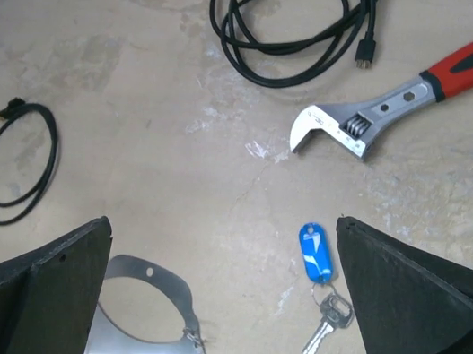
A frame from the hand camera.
Operator: From which side should air be blown at the blue tag @ <315, 249> to move it away from the photo's middle, right or left?
A) left
B) right
Robot: A
Operator: In a selfie-style mirrored version of this photo, is the silver key @ <337, 309> on the left side?
A) no
B) yes
Robot: B
Operator: To push the blue tag @ <315, 249> away from the gripper, which side of it should your hand go on, left or right, as seen from the camera?
A) right
B) left
Robot: B
Operator: If you covered the left half of this photo with your hand, would most of the silver key @ <337, 309> still be visible?
A) yes
B) no
Robot: A
